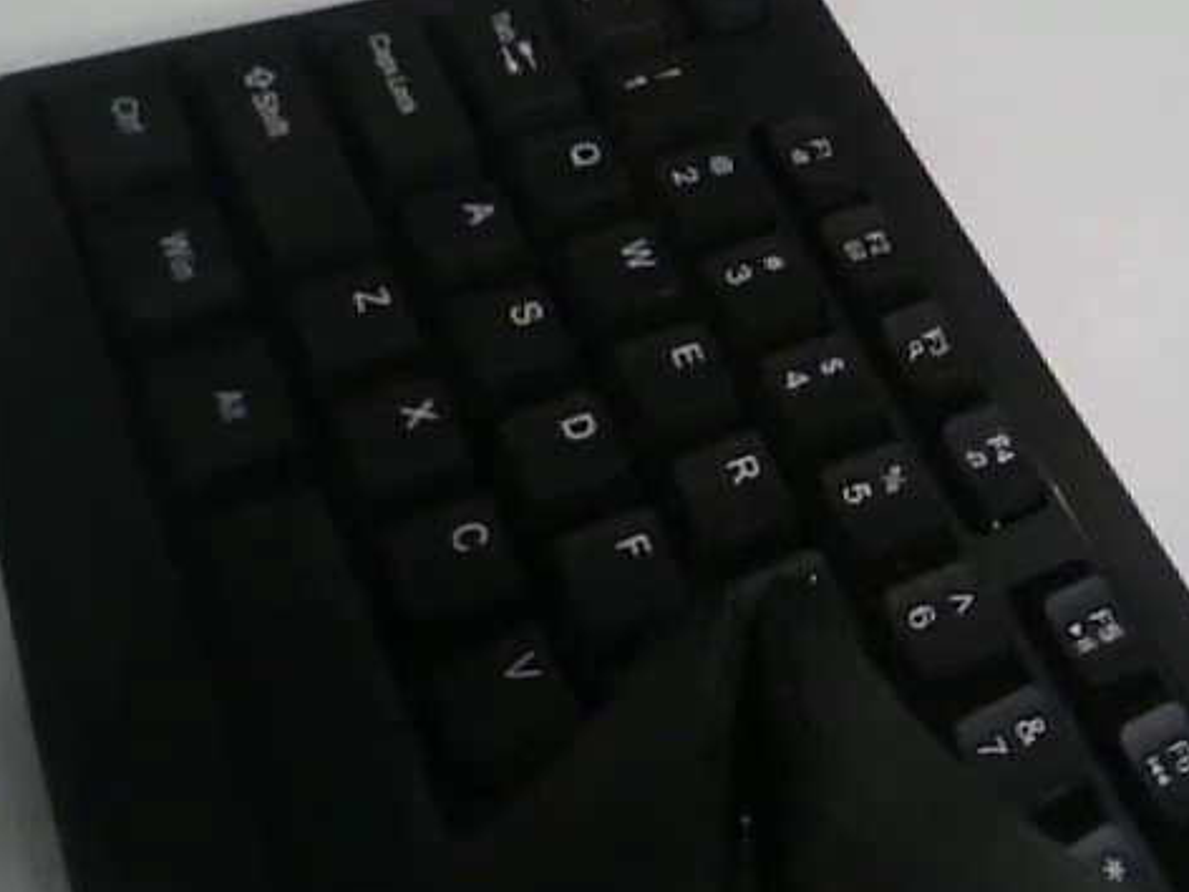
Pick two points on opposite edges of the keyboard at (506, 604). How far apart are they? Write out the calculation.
Real span: about 14.9 cm
Edge pixels: (32, 704), (1114, 477)
Apparent span = sqrt((1114 - 32)^2 + (704 - 477)^2) = 1106 px
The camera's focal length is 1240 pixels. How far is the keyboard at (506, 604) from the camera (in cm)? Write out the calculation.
Distance = focal length * real span / apparent span = 1240 * 14.9 / 1106 = 16.7 cm
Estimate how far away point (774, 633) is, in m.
0.102
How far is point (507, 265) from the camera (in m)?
0.182
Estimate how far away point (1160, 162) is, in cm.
24.8
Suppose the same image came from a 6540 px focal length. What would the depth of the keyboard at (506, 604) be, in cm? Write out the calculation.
Distance = focal length * real span / apparent span = 6540 * 14.9 / 1106 = 88.1 cm
